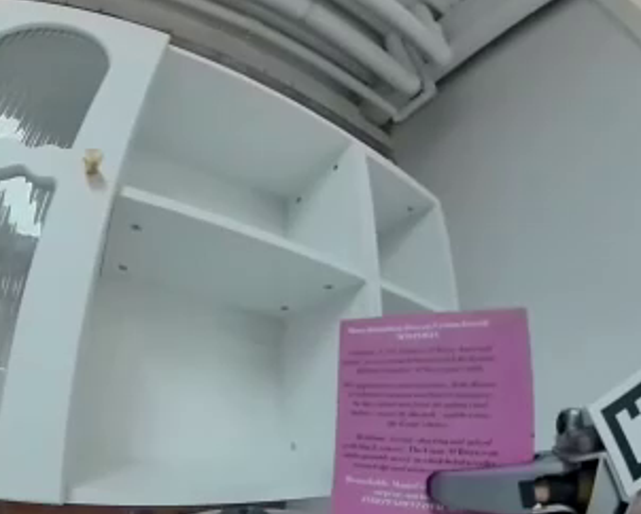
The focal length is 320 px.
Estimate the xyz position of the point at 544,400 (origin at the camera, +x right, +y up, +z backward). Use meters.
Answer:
(0.633, -0.338, -0.766)

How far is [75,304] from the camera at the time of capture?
0.755 ft

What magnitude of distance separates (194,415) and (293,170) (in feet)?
1.849

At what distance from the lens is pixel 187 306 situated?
0.559 metres

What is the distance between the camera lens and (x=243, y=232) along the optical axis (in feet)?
1.349

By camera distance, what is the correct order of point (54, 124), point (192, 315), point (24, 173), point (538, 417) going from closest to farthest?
point (24, 173)
point (54, 124)
point (192, 315)
point (538, 417)

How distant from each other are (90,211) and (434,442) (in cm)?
37.8

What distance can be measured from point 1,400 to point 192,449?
36.8 centimetres

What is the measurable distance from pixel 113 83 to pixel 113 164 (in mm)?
141

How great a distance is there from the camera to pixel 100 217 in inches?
11.05

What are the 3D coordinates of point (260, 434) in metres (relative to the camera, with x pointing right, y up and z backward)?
(-0.107, -0.335, -0.538)

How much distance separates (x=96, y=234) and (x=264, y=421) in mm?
464

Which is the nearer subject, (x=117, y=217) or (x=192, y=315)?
(x=117, y=217)

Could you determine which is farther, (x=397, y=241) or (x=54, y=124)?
(x=397, y=241)

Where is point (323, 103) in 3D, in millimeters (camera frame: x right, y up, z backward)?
(29, 647, -1392)

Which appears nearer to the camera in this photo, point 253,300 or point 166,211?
point 166,211

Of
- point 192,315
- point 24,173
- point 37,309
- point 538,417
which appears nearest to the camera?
point 37,309

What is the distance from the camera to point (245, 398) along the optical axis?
55.2cm

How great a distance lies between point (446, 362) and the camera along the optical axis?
0.253 m

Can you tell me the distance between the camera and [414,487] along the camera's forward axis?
209 mm

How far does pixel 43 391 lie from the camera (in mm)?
181

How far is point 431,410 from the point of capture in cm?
23.8

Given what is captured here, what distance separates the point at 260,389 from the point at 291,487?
0.954ft
